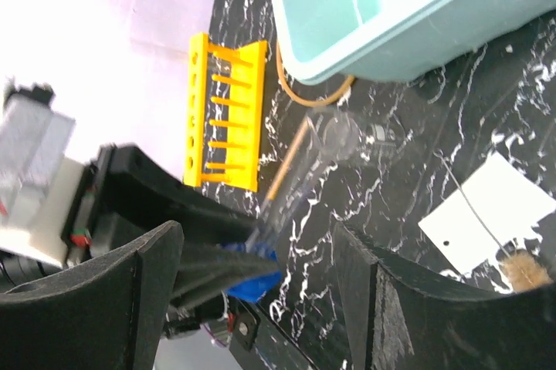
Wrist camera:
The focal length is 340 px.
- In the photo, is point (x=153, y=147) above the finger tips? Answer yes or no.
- Yes.
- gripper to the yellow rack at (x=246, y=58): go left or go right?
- Hmm, left.
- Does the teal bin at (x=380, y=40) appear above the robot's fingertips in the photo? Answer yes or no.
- Yes.
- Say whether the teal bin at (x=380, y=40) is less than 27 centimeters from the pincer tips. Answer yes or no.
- Yes
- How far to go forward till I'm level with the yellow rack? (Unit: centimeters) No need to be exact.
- Something like 42 centimeters.
